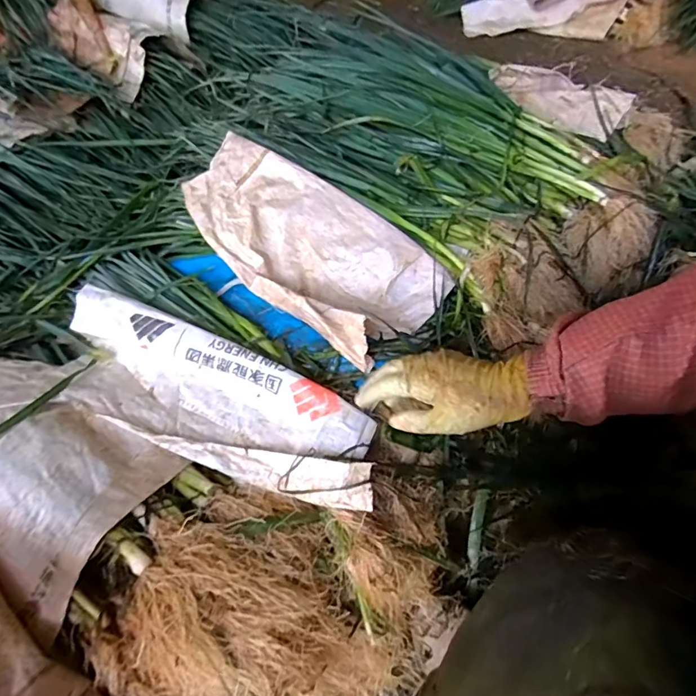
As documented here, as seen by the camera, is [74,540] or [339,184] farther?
[339,184]

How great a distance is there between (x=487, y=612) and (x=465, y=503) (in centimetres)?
31.2

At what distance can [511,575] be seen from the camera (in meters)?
0.342

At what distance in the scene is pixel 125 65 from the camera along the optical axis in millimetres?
1012

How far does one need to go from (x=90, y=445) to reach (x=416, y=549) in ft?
1.332

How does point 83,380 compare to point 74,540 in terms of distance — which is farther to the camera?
point 83,380

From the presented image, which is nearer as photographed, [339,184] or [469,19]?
[339,184]

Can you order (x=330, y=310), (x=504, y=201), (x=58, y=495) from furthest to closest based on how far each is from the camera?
(x=504, y=201)
(x=330, y=310)
(x=58, y=495)

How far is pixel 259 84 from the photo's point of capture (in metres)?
0.857

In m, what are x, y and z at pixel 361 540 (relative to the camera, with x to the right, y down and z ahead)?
(0.015, 0.206, 0.482)

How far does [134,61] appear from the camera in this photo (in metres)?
1.006

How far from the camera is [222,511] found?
0.479 m

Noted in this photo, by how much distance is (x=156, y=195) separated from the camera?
903mm

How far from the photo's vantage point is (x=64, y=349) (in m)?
0.722

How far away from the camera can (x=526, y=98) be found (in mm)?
801

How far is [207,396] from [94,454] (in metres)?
0.141

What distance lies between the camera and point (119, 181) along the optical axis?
983 mm

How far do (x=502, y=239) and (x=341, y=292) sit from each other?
0.251m

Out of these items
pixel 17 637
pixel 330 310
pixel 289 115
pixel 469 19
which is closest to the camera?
pixel 17 637

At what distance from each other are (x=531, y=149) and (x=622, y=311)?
478 millimetres

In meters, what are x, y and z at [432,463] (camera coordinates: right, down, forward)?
(0.104, 0.143, 0.554)

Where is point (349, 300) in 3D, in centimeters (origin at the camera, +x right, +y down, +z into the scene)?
(0.3, -7.0, 66.8)

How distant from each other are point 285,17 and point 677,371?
3.981ft
